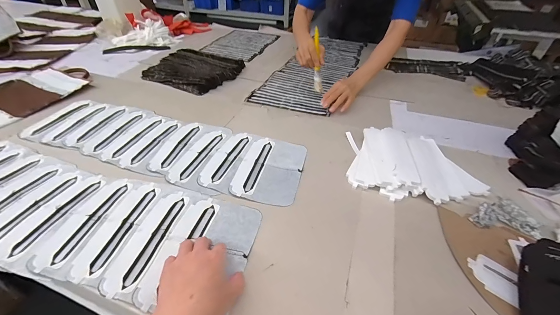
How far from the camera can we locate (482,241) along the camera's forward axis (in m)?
0.41

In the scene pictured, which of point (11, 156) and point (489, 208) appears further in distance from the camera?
point (11, 156)

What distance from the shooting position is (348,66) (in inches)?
40.16

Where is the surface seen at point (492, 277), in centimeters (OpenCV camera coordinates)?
(30.7, 17.4, 36.6)

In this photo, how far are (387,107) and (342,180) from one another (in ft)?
1.24

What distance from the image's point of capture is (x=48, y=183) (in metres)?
0.49

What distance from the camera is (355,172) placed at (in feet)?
1.73

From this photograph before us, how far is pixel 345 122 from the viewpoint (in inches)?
27.51

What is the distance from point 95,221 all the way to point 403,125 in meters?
0.72

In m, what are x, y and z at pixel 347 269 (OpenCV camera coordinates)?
(0.099, 0.164, 0.371)

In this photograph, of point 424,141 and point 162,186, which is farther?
point 424,141

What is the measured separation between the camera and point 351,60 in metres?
1.05

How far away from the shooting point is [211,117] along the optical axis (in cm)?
71.9

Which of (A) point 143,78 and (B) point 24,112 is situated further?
(A) point 143,78

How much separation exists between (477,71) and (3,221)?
1.34 m

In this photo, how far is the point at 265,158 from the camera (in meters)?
0.57

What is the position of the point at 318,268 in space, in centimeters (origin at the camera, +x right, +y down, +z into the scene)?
(5.8, 16.4, 37.5)

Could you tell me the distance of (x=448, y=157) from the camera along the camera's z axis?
563 millimetres

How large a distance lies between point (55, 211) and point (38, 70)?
77.9 cm

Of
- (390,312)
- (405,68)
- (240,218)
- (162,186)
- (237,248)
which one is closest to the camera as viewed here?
(390,312)

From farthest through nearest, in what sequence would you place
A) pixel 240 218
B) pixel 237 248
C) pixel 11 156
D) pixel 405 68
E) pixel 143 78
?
pixel 405 68 → pixel 143 78 → pixel 11 156 → pixel 240 218 → pixel 237 248

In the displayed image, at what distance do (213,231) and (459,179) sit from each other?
0.49 metres

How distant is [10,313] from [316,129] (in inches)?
52.39
